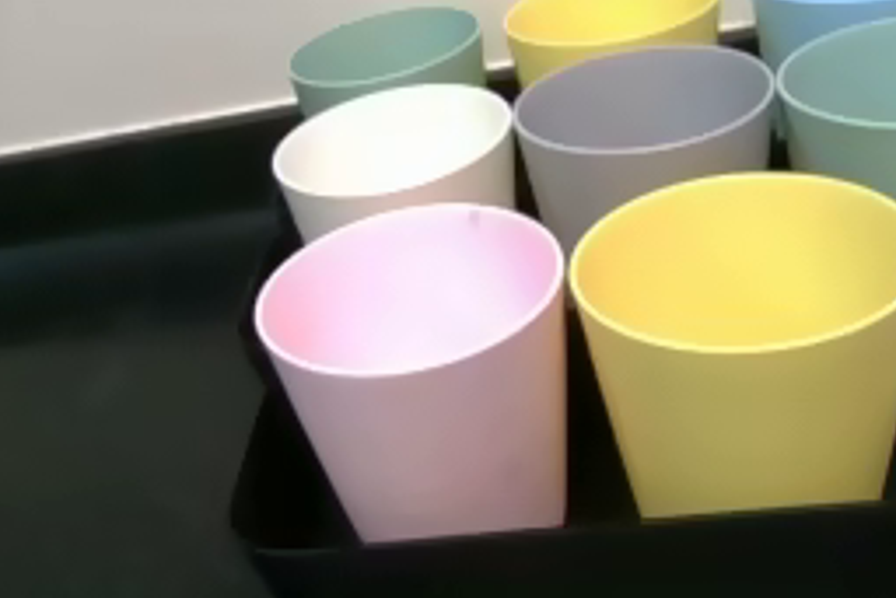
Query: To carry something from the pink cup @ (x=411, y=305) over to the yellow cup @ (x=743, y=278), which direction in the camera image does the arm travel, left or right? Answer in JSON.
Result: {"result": "right"}
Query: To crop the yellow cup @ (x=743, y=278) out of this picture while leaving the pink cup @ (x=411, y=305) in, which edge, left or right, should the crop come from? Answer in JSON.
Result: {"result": "right"}
